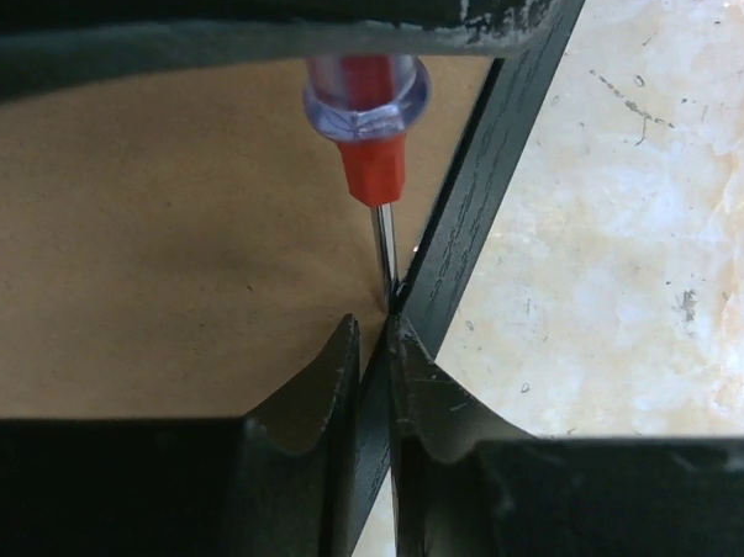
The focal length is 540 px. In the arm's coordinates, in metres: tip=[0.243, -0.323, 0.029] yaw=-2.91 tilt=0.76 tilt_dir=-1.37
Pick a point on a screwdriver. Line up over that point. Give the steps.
Screwdriver: at (367, 94)
Spot straight below the gripper: (373, 321)
Gap right in the picture ~ -0.003 m
Gap up in the picture ~ 0.052 m
Picture right, in the arm's axes = (cos(yaw), sin(yaw)) = (cos(-2.91), sin(-2.91)) = (-0.973, -0.230)
Picture up, in the arm's axes = (-sin(yaw), cos(yaw)) = (0.230, -0.973)
Move = gap right * picture right + gap up * picture up = -0.003 * (-0.973, -0.230) + 0.052 * (0.230, -0.973) = (0.015, -0.050) m
Goal = tip + move = (0.243, -0.323) + (0.015, -0.050) = (0.258, -0.373) m
Distance to move = sqrt(0.015**2 + (-0.050)**2) = 0.052 m
Lined up already (within 0.02 m)? 0.052 >= 0.02, so no
